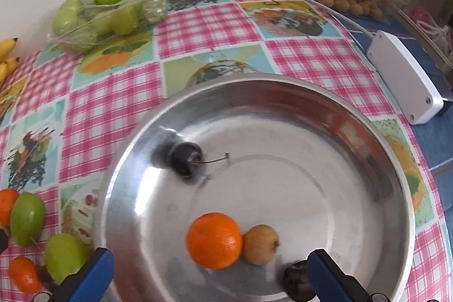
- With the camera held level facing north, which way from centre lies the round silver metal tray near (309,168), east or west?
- East
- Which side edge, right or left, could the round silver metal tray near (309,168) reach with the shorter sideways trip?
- Right
